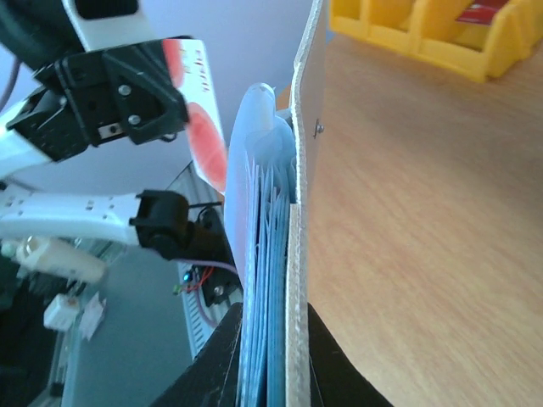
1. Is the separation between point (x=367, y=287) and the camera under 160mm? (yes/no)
No
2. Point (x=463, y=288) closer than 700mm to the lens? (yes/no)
Yes
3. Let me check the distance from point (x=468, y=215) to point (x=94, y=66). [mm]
348mm
